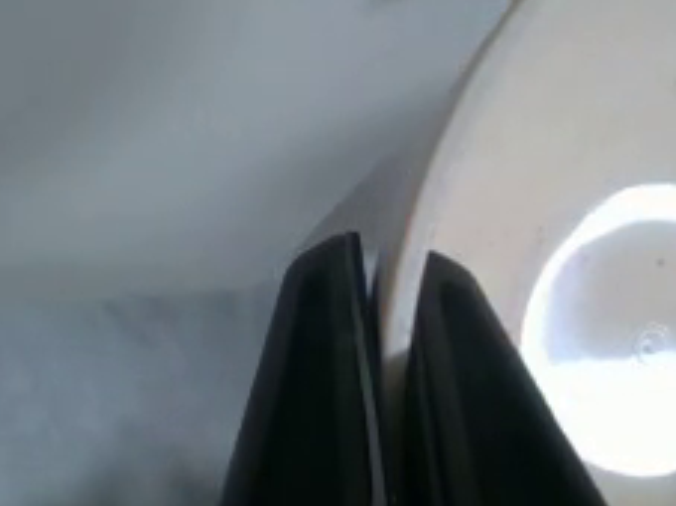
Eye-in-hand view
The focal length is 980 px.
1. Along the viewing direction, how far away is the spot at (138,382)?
The depth is 769 mm.
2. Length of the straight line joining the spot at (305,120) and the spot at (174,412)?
Somewhere around 406 mm.
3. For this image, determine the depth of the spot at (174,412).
The spot at (174,412) sits about 774 mm away.
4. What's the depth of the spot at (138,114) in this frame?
Somewhere near 389 mm.
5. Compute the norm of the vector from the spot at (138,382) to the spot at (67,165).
Looks like 373 mm.
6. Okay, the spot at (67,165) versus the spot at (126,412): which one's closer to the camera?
The spot at (67,165), by the look of it.
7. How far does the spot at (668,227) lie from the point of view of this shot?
Somewhere near 175 mm.
